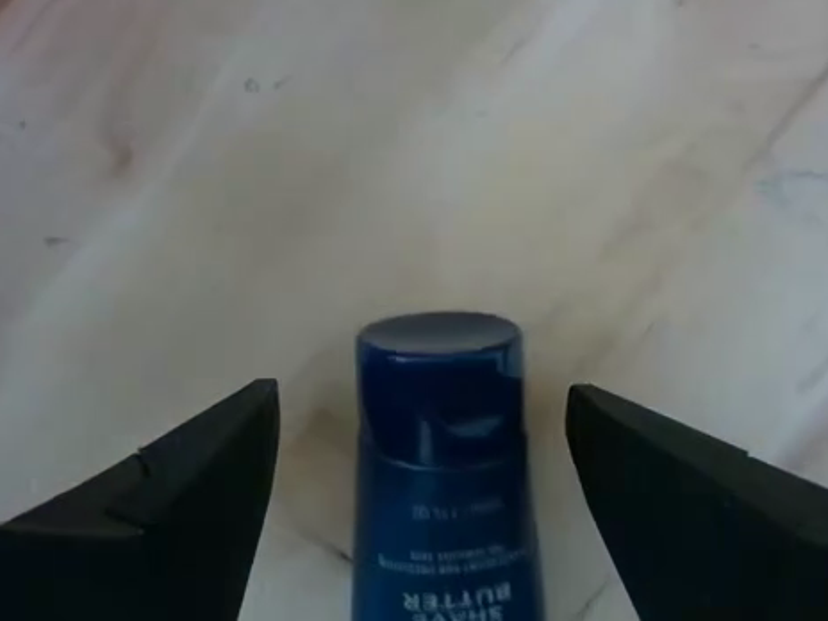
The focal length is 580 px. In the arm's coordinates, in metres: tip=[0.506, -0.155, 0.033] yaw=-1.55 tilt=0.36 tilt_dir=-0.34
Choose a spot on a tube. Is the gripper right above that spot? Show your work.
Tube: at (434, 461)
Where the gripper would land: (425, 406)
Gap right in the image ≈ -0.001 m
Gap up in the image ≈ -0.005 m
Image right, in the arm's axes = (cos(yaw), sin(yaw)) = (cos(-1.55), sin(-1.55)) = (0.021, -1.000)
Image up, in the arm's axes = (-sin(yaw), cos(yaw)) = (1.000, 0.021)
Move = gap right × image right + gap up × image up = -0.001 × (0.021, -1.000) + (-0.005) × (1.000, 0.021) = (-0.005, 0.001) m
New position = tip + move = (0.506, -0.155) + (-0.005, 0.001) = (0.501, -0.154) m
Length of the move = √((-0.005)² + 0.001²) = 0.005 m
Lined up (within 0.02 m)? 0.005 < 0.02, so yes
